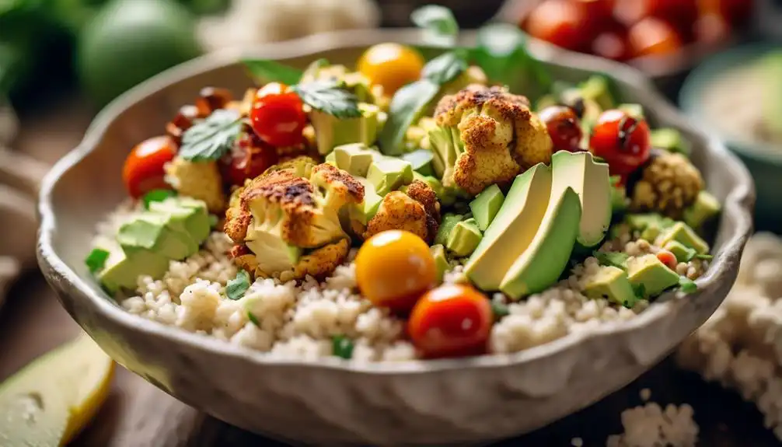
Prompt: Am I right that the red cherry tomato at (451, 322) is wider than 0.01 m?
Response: yes

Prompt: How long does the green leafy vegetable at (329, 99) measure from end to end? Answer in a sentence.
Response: At its longest, the green leafy vegetable at (329, 99) measures roughly 0.026 m.

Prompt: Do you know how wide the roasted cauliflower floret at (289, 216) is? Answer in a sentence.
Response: From the image, the width of the roasted cauliflower floret at (289, 216) is estimated at 0.037 m.

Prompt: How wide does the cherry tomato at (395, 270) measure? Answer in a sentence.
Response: For the cherry tomato at (395, 270), the width is 0.026 m.

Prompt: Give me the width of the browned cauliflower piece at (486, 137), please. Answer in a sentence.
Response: The width of the browned cauliflower piece at (486, 137) is 0.040 m.

